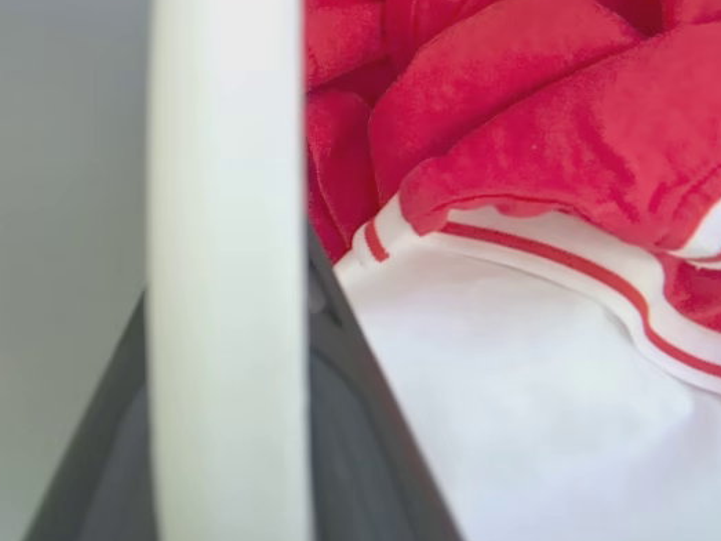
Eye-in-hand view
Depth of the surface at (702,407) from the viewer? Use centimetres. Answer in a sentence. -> From the lens, the surface at (702,407) is about 19 centimetres away.
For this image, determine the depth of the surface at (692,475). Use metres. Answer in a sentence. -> The surface at (692,475) appears at a camera distance of 0.18 metres.
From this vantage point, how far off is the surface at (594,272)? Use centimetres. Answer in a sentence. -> Seen from the camera, the surface at (594,272) lies at a depth of 17 centimetres.
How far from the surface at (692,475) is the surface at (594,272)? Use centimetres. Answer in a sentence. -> distance from the surface at (594,272) to the surface at (692,475) is roughly 6 centimetres
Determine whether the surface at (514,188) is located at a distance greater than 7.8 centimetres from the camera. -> Yes
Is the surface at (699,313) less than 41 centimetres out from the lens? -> Yes
